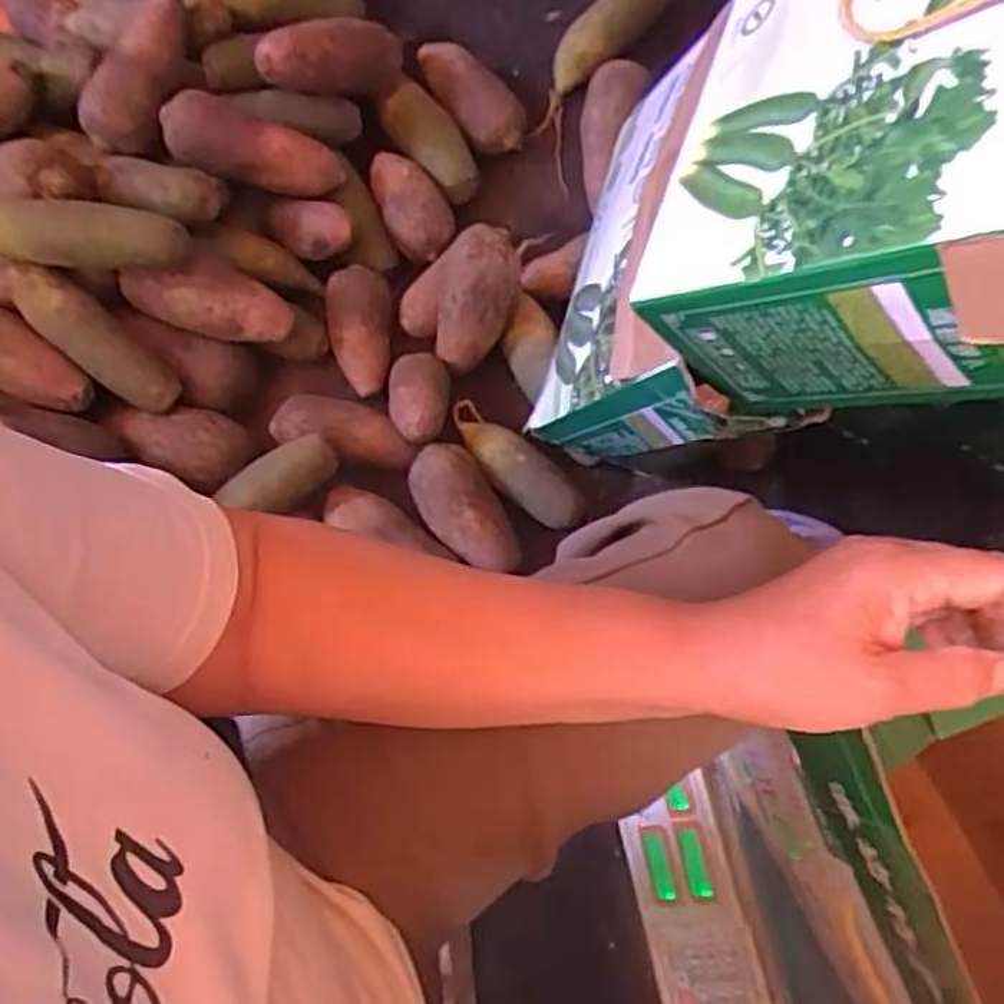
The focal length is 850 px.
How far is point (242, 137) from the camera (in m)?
0.789
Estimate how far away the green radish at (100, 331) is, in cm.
77.4
